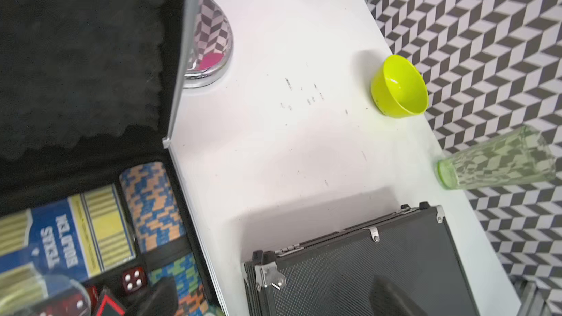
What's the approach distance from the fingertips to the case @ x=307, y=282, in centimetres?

Approx. 8.2 centimetres.

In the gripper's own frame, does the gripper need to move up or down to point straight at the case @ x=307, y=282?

Down.

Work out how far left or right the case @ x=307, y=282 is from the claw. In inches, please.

2.2 inches to the right.

